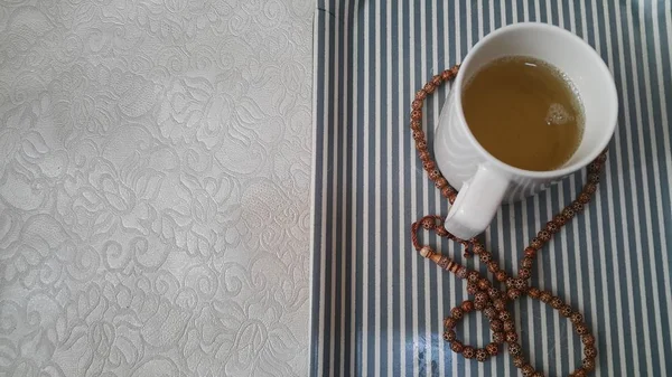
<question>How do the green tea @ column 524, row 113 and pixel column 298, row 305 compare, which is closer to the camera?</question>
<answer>The green tea @ column 524, row 113 is closest.</answer>
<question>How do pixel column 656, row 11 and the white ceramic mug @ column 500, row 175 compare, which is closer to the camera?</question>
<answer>The white ceramic mug @ column 500, row 175 is closest.</answer>
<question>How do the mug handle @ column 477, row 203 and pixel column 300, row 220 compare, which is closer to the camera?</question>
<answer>The mug handle @ column 477, row 203 is closest.</answer>
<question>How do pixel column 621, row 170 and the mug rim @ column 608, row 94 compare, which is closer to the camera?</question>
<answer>The mug rim @ column 608, row 94 is closest.</answer>
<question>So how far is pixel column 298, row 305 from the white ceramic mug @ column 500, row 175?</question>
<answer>It comes to 0.192 m.</answer>
